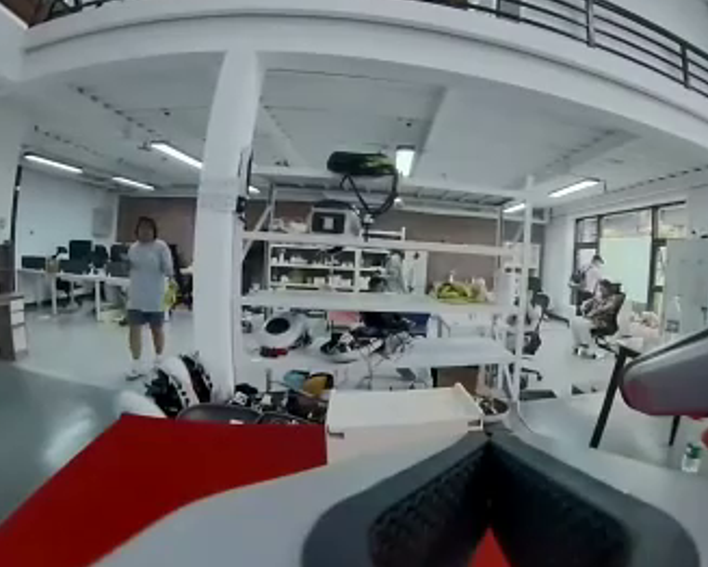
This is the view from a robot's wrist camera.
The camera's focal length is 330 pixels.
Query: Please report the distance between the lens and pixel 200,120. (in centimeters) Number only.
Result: 398.0
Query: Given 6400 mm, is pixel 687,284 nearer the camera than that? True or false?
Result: true
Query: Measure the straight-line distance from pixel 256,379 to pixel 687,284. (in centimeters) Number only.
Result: 511.1
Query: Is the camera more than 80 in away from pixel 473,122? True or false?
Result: true
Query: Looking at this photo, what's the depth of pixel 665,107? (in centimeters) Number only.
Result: 174.1
